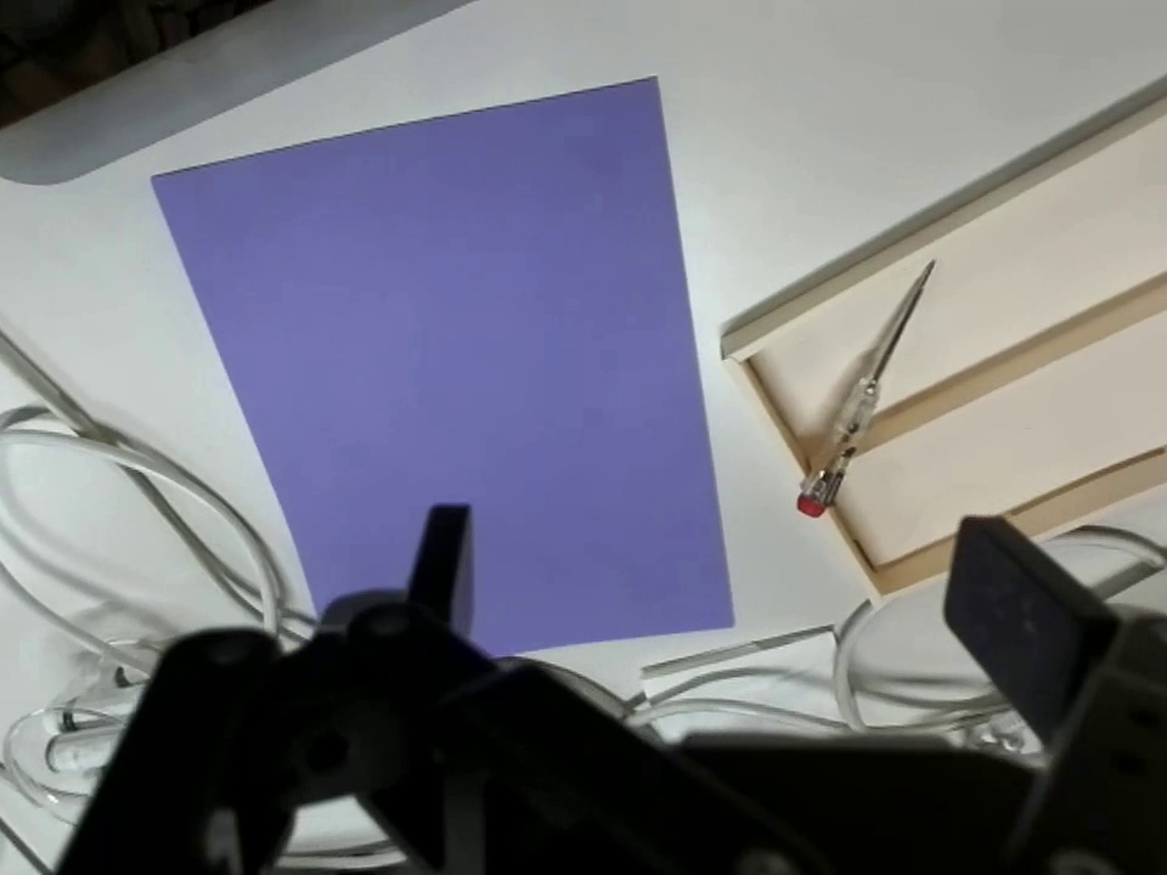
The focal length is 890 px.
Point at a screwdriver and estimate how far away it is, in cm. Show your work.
Location: (817, 494)
Edges: (806, 515), (933, 261)
Size in pixels = sqrt((933 - 806)^2 + (515 - 261)^2) = 284 px
Physical size ≈ 14.1 cm
Distance = focal length * physical size / size in pixels = 890 * 14.1 / 284 = 44.2 cm
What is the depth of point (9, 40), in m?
1.09
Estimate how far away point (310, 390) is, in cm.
50.4
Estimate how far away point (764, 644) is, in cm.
56.4
